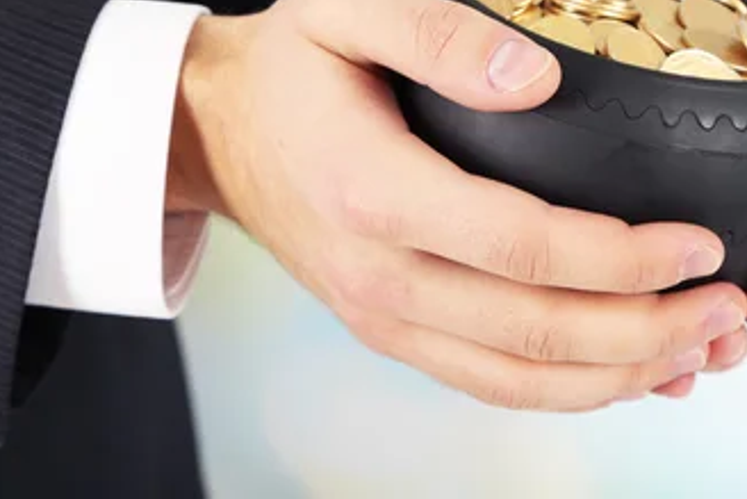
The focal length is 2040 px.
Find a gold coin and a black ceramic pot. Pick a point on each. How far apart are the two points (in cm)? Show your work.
Gold coin: pixel (700, 67), depth ≈ 59.1 cm
Black ceramic pot: pixel (657, 142), depth ≈ 57.3 cm
Offset in the image plane ≈ 2.6 cm
Depth offset = 59.1 − 57.3 = 1.8 cm
Total distance = √(offset in the image plane² + depth offset²) = √(2.6² + 1.8²) = 3.2 cm
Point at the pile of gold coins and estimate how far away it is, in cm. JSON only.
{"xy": [638, 17], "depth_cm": 61.0}
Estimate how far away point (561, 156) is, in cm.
57.7
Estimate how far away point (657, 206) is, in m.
0.581
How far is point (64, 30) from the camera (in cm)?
64.5
